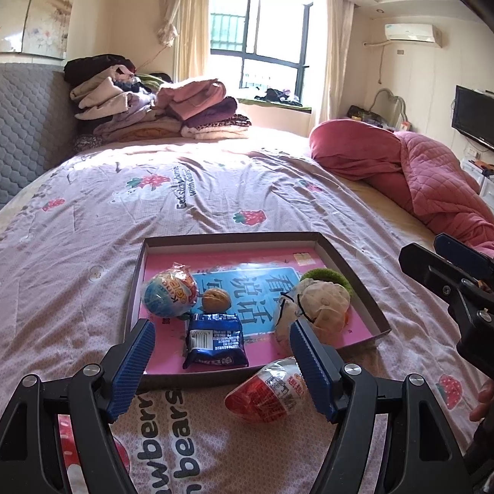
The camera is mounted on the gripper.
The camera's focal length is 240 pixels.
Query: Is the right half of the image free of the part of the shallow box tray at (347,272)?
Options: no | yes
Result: no
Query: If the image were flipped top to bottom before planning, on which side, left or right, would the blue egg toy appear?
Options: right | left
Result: left
